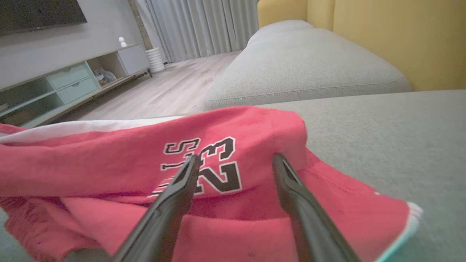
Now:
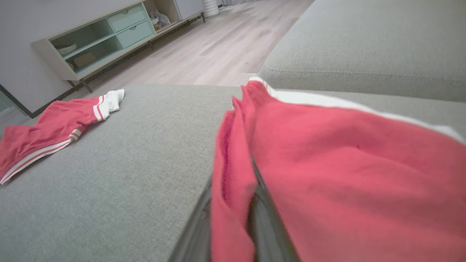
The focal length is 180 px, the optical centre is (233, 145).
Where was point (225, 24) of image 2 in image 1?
[171, 77]
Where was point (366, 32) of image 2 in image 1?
[278, 65]
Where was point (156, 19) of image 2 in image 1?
[101, 75]
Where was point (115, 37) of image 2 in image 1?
[55, 94]
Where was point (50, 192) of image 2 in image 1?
out of view
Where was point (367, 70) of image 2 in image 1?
[283, 89]
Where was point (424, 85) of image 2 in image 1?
[325, 94]
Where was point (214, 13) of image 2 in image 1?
[160, 69]
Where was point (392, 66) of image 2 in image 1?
[299, 84]
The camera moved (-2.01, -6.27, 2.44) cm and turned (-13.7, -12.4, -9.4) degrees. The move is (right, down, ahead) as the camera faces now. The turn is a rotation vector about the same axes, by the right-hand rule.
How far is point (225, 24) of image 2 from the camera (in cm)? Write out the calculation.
In image 1: (171, 77)
Lens distortion: small
With the camera's turn undone = (171, 77) rotated by (13.7, 12.4, 9.4) degrees = (223, 19)
Parallax in y = 19 − 24 = -5 px, too small to triangulate
Estimated depth ≈ 225.6 cm
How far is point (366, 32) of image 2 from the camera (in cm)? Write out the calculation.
In image 1: (278, 65)
Lens distortion: too large to triangulate
Estimated depth ≈ 40.8 cm
